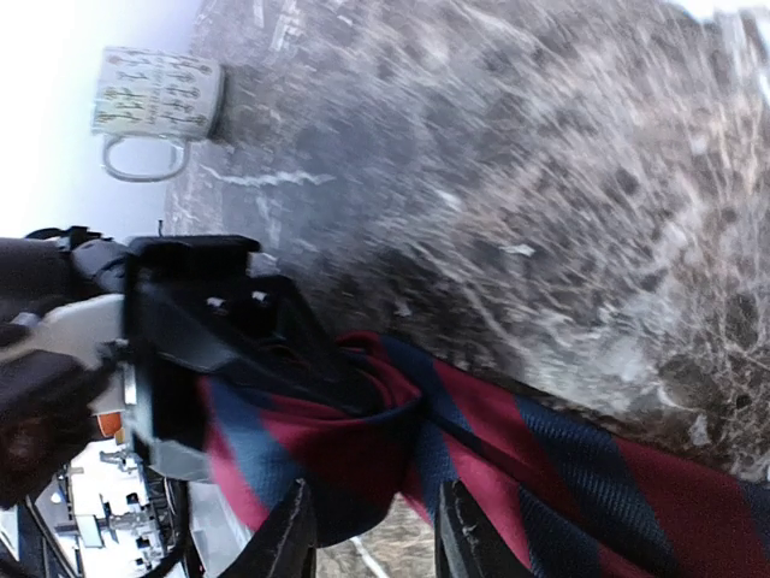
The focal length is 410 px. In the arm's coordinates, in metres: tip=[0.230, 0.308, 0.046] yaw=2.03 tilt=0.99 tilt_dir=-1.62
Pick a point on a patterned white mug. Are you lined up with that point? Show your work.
Patterned white mug: at (157, 95)
Spot straight below the gripper: (459, 464)
Error right in the image ≈ -0.277 m
Error up in the image ≈ 0.216 m
Image right, in the arm's axes = (cos(yaw), sin(yaw)) = (cos(2.03), sin(2.03)) = (-0.443, 0.896)
Image up, in the arm's axes = (-sin(yaw), cos(yaw)) = (-0.896, -0.443)
Move = error right × image right + error up × image up = -0.277 × (-0.443, 0.896) + 0.216 × (-0.896, -0.443) = (-0.071, -0.344) m
Goal = tip + move = (0.230, 0.308) + (-0.071, -0.344) = (0.159, -0.036) m
Distance to move = √((-0.071)² + (-0.344)²) = 0.351 m
Lined up (within 0.02 m)? 0.351 ≥ 0.02, so no
